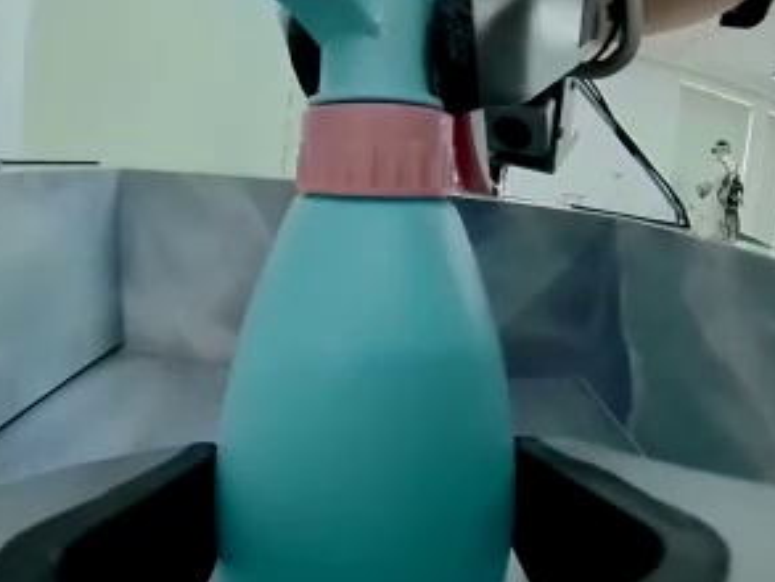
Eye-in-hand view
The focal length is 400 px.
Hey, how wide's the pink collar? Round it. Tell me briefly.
roughly 0.02 m
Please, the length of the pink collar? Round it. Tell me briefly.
Roughly 0.03 m.
